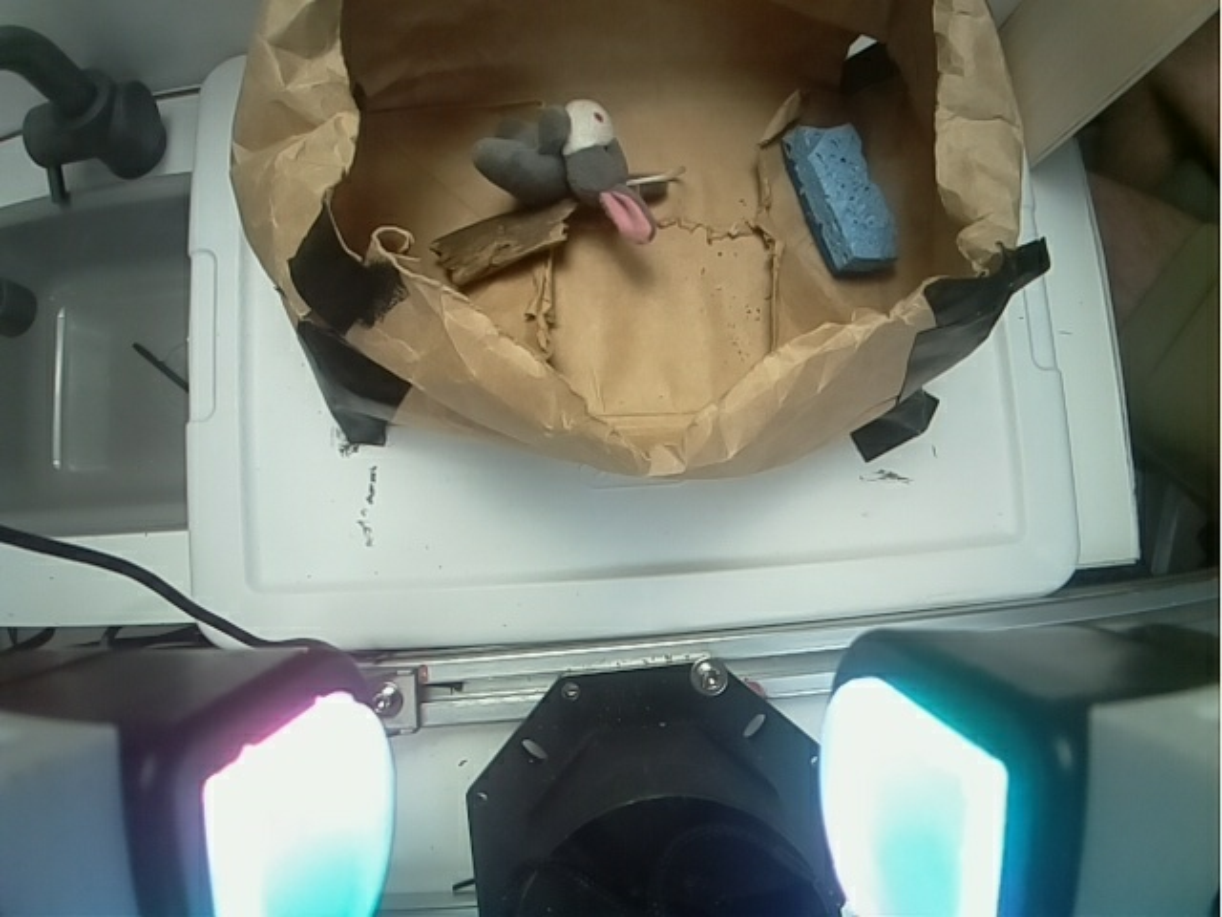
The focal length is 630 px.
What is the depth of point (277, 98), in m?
0.178
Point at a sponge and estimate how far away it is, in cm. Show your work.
Position in the image: (846, 211)
Opposite edges: (811, 129), (871, 272)
Span in the image = √((871 - 811)² + (272 - 129)²) = 155 px
Physical span ≈ 6.6 cm
Depth = focal length · physical span / span in the image = 630 · 6.6 / 155 = 26.8 cm
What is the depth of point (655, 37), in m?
0.277
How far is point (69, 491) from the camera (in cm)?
28.8
